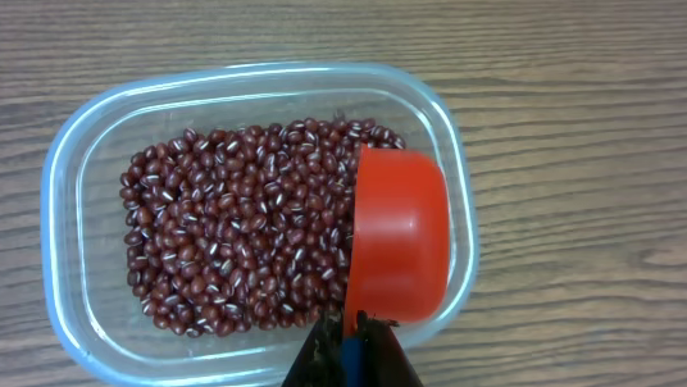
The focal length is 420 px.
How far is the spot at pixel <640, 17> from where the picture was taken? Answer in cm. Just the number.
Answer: 27.7
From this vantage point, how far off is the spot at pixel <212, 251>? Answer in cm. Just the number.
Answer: 17.9
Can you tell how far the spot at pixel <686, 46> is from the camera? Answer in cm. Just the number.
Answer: 27.8
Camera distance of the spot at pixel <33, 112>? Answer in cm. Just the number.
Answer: 22.6
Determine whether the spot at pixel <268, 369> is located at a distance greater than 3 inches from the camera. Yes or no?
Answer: Yes
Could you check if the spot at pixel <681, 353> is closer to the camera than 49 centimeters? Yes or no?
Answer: Yes
